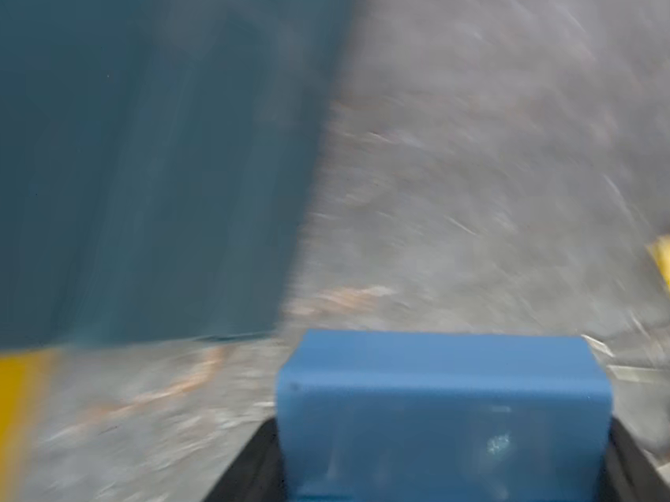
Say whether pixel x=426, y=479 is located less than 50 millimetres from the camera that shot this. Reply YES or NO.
NO

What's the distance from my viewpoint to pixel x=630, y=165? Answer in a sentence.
The camera's distance to pixel x=630, y=165 comes out to 269 millimetres.

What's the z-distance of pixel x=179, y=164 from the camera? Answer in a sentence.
The range from the camera to pixel x=179, y=164 is 171 millimetres.

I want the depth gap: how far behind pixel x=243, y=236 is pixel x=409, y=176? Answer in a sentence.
How much farther pixel x=409, y=176 is than pixel x=243, y=236 from the camera: 70 millimetres.

